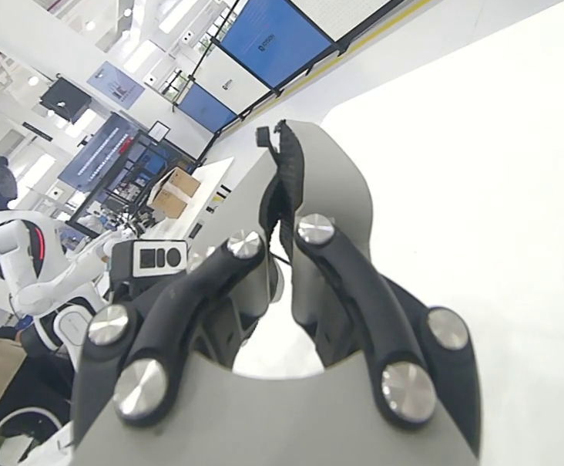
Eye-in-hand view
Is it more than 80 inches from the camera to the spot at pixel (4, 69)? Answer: Yep.
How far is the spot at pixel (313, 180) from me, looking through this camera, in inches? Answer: 4.0 inches from the camera.
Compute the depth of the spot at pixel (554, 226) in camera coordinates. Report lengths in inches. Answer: The depth is 9.8 inches.
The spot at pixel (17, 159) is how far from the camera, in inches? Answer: It's roughly 196.5 inches from the lens.
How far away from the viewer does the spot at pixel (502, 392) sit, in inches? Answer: Maybe 9.4 inches.
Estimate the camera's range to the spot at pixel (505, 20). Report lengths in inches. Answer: I'd say 52.3 inches.
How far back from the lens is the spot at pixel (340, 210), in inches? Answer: Around 3.9 inches.
